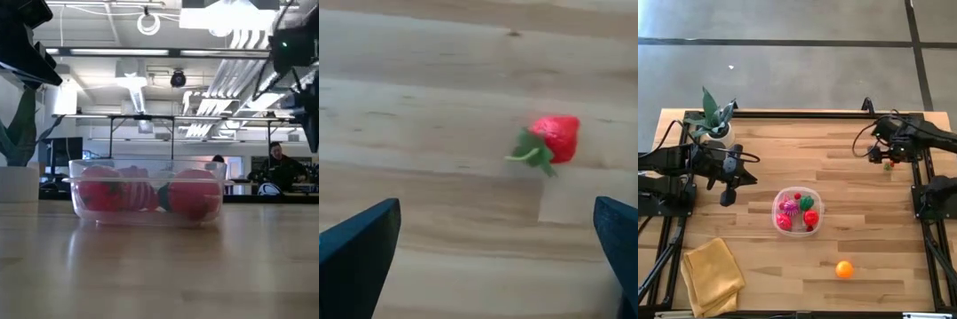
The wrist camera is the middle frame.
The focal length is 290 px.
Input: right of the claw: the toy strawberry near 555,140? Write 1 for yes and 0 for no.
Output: 1
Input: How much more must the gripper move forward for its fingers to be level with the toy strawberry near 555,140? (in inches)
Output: 3.1
